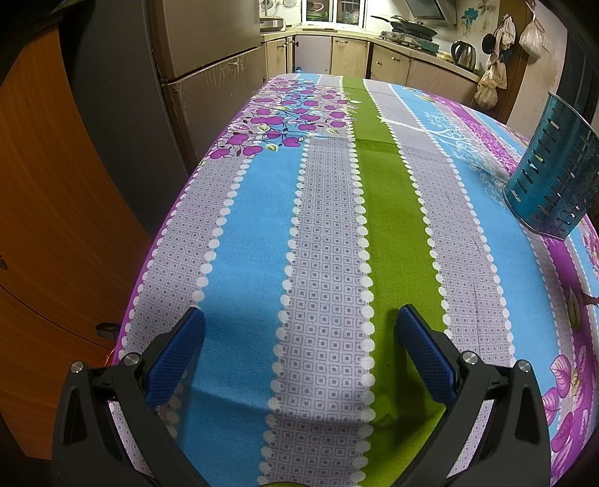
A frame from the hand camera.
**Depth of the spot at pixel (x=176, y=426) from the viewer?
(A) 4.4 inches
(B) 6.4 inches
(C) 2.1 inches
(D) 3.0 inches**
(D) 3.0 inches

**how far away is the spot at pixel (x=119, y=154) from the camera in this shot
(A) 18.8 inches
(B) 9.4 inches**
(A) 18.8 inches

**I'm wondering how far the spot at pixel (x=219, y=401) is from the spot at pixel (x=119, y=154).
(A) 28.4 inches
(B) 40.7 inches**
(A) 28.4 inches

